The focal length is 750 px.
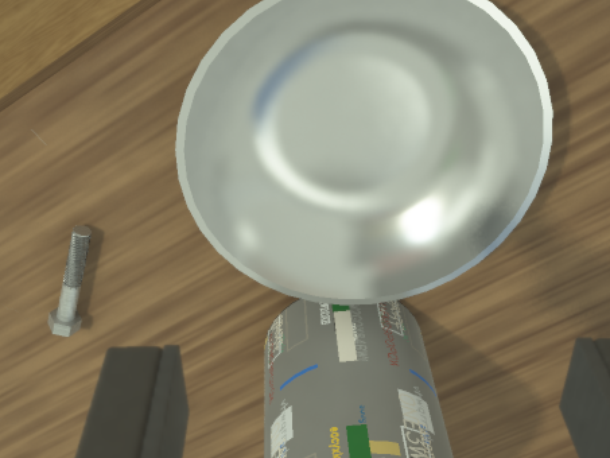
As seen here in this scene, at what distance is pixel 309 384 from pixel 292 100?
109mm

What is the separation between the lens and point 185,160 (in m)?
0.265

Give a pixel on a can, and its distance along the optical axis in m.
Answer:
[356, 443], 0.258 m

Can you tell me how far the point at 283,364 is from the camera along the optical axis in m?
0.310

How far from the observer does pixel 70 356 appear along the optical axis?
0.354m

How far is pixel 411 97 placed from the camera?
0.284 meters

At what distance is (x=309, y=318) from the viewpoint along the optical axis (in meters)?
0.320

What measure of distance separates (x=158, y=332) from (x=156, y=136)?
0.101 m

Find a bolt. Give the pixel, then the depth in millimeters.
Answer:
(72,284), 319 millimeters

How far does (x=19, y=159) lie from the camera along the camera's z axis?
295mm

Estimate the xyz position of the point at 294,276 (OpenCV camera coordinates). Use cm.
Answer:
(-0.4, 1.9, 30.2)

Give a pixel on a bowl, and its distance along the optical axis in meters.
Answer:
(364,135), 0.292 meters

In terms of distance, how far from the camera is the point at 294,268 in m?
0.303

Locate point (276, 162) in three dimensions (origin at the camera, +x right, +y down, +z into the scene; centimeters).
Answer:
(-1.1, -2.6, 29.7)

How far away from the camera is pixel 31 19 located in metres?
1.091
